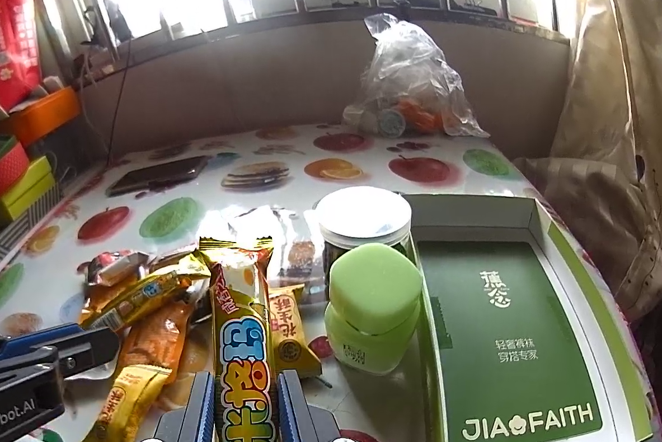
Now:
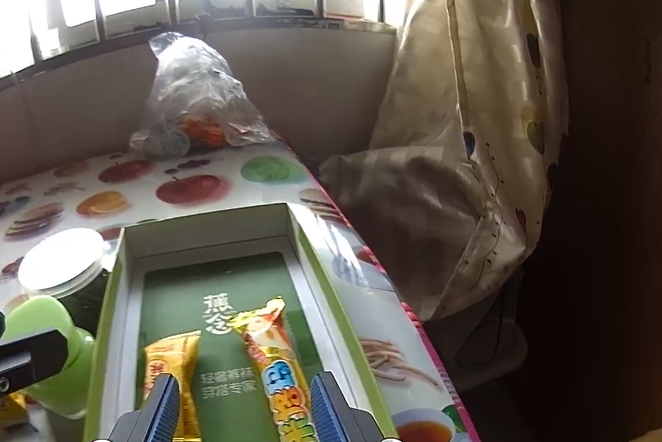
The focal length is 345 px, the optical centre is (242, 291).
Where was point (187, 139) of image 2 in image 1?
[403, 121]
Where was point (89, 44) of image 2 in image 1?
[288, 13]
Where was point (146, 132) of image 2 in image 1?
[361, 107]
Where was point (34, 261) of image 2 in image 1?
[336, 209]
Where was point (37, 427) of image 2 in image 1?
[330, 382]
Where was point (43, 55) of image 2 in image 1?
[237, 18]
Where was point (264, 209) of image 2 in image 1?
[516, 201]
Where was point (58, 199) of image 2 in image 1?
[277, 159]
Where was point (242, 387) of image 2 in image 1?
[528, 355]
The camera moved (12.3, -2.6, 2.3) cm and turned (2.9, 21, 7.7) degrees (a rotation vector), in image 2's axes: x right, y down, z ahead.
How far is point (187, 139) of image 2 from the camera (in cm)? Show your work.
Match in image 1: (403, 121)
Lens distortion: too large to triangulate
Estimated depth ≈ 49.9 cm
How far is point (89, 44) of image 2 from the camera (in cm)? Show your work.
Match in image 1: (288, 13)
Lens distortion: too large to triangulate
Estimated depth ≈ 47.9 cm
